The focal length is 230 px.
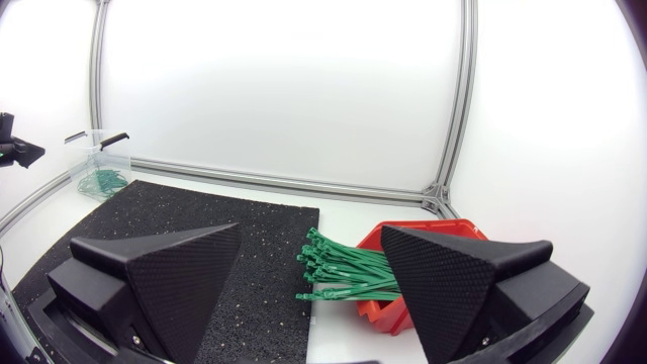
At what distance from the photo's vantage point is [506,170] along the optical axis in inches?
14.60

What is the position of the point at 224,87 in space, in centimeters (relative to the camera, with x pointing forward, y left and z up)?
(60.1, 25.8, 24.1)

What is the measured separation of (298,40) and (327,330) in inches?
25.25

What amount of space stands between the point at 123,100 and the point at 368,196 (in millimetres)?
952

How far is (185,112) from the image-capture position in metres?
0.64

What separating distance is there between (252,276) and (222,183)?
1.264 feet

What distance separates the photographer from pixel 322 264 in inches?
11.65

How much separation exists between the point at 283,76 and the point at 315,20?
0.18 metres

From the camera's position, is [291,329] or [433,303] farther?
[291,329]

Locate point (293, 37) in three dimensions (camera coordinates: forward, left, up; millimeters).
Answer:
(541, 55, 355)

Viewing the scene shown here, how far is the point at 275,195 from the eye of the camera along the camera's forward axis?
0.65 m

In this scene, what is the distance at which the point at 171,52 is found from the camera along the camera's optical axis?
1.832 ft

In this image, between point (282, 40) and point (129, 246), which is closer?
point (129, 246)

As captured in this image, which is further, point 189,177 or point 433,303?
point 189,177

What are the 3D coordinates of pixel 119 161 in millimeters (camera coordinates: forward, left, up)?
(508, 583, 28)

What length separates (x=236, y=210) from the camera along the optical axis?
0.53 meters

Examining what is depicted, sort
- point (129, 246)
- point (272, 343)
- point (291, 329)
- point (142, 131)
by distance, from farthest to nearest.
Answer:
point (142, 131) → point (291, 329) → point (272, 343) → point (129, 246)

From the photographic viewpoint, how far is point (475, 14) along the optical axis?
1.371 feet

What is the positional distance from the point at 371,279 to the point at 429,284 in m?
0.26

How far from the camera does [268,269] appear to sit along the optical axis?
1.223ft

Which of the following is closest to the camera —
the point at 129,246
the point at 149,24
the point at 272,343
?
the point at 129,246

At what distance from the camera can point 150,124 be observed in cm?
65.6

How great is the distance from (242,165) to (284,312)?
19.40 inches
